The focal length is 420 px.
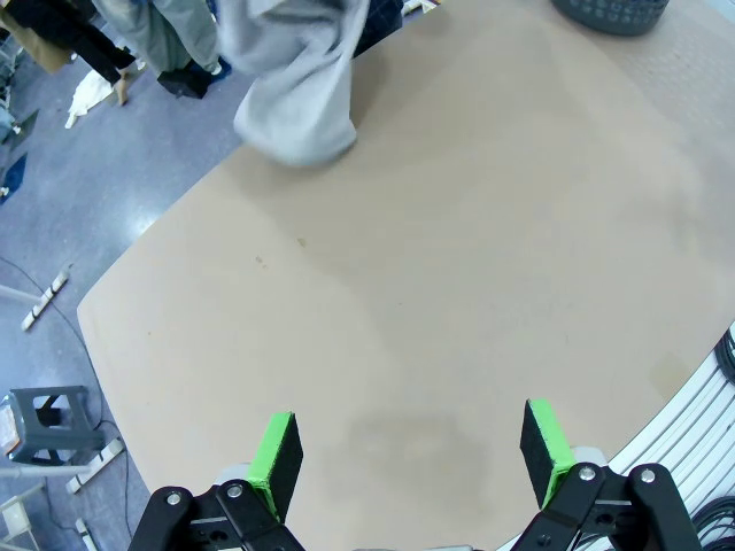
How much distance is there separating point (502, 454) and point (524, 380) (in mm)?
77

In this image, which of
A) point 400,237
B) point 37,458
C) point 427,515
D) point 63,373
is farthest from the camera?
point 63,373

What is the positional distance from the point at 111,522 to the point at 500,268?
1.97 m

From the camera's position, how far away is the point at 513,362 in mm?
391

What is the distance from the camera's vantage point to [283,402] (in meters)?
0.44

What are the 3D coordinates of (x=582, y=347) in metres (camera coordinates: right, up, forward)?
(0.219, -0.067, 0.376)

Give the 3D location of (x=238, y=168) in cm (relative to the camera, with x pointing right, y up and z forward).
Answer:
(-17.3, 15.3, 53.1)

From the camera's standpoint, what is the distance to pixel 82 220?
183.4 cm

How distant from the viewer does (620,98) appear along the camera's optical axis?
0.42 meters

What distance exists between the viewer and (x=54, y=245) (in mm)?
1864

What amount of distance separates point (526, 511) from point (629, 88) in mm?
520

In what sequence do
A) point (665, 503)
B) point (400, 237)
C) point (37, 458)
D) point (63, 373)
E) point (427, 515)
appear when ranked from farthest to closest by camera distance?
point (63, 373), point (37, 458), point (400, 237), point (427, 515), point (665, 503)

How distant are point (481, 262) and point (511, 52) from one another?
0.30 m

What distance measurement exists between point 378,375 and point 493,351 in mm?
120

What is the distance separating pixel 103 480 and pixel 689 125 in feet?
7.27

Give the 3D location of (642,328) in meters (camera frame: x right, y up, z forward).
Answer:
(0.287, -0.050, 0.363)

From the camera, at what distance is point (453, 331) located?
41.4cm

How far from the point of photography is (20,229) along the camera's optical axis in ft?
6.63

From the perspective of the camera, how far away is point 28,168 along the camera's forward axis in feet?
7.10

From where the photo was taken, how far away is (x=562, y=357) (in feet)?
1.25

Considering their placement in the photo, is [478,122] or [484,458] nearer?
[484,458]

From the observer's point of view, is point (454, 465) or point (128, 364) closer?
point (454, 465)

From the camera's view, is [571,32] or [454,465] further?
[571,32]
